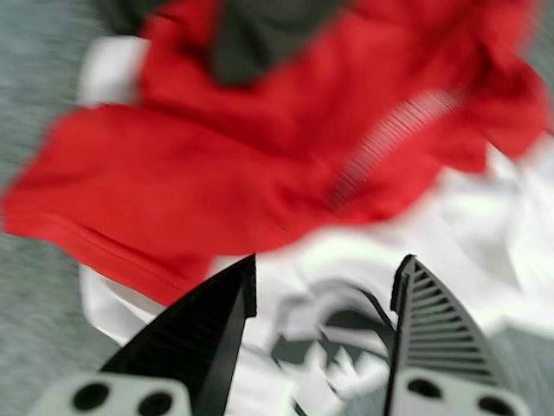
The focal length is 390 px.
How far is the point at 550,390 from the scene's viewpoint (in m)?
0.231

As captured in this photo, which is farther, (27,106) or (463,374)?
(27,106)

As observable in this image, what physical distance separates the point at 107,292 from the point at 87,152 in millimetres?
76

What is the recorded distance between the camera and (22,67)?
0.241m

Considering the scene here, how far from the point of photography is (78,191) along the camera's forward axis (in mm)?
203

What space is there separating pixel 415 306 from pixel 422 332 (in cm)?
1.0

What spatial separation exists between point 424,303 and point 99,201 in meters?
0.166

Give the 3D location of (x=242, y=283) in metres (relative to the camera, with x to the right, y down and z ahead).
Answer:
(-0.009, 0.024, 0.120)

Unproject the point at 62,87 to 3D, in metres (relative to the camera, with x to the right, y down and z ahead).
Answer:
(-0.128, -0.072, 0.244)

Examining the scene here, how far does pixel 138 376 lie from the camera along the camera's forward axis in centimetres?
7.9

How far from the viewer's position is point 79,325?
0.231 m

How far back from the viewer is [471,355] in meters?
0.084

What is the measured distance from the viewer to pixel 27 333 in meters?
0.229

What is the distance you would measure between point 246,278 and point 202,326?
0.027 meters

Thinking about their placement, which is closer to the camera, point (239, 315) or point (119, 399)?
point (119, 399)

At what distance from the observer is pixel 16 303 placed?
230mm

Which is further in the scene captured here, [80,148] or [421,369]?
[80,148]
